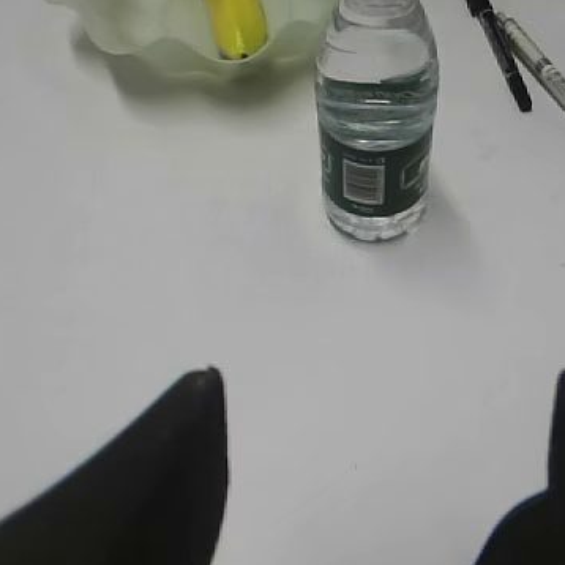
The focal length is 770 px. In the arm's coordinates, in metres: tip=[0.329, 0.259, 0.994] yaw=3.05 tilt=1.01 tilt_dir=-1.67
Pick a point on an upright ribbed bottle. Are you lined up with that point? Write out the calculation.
Upright ribbed bottle: pixel (374, 104)
Going straight down, the gripper lands: below the picture
Offset right in the picture ≈ 0.001 m
Offset up in the picture ≈ 0.205 m
Picture right, in the arm's axes = (cos(yaw), sin(yaw)) = (cos(3.05), sin(3.05)) = (-0.996, 0.091)
Picture up, in the arm's axes = (-sin(yaw), cos(yaw)) = (-0.091, -0.996)
Move = offset right * picture right + offset up * picture up = 0.001 * (-0.996, 0.091) + 0.205 * (-0.091, -0.996) = (-0.020, -0.204) m
Target = tip + move = (0.329, 0.259) + (-0.020, -0.204) = (0.309, 0.055) m
Distance to move = sqrt((-0.020)^2 + (-0.204)^2) = 0.205 m
Lined up (within 0.02 m)? 0.205 >= 0.02, so no
